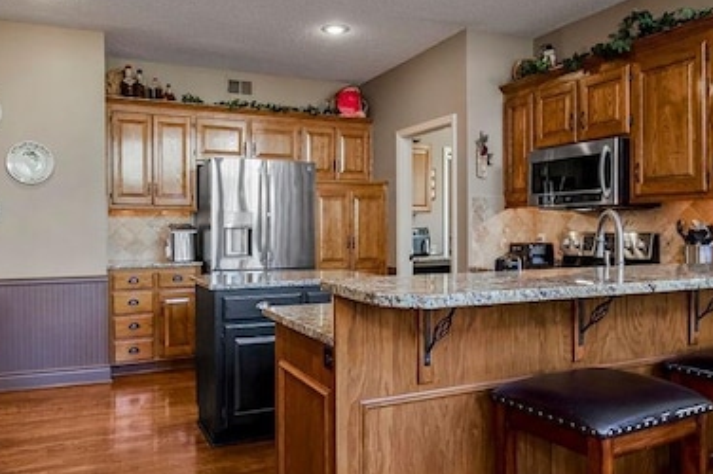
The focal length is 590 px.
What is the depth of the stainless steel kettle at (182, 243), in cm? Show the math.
Opposite edges: (182, 223), (182, 263)
Actual size ≈ 34.7 cm
Size in the image = 263 - 223 = 40 px
Depth = focal length × actual size / size in the image = 590 × 34.7 / 40 = 511.8 cm
